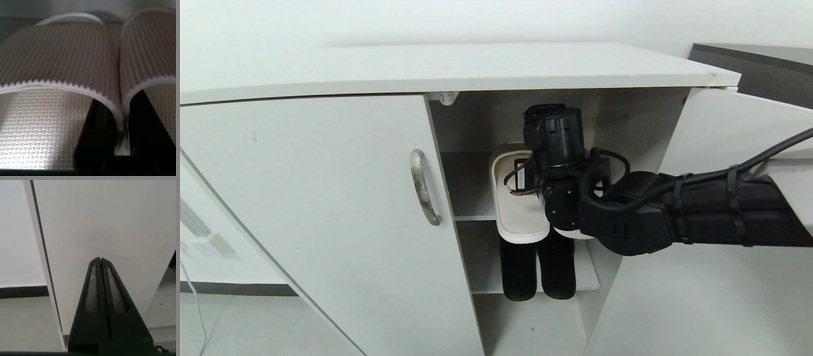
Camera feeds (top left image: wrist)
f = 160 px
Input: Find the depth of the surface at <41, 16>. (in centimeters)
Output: 28.0 centimeters
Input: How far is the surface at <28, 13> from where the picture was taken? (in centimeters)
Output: 27.9 centimeters
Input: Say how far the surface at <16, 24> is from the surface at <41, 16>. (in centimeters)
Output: 4.2 centimeters
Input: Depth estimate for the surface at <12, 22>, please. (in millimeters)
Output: 279 millimeters
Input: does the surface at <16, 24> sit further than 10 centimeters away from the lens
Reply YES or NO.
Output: YES
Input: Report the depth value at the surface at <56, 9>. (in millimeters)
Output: 266 millimeters
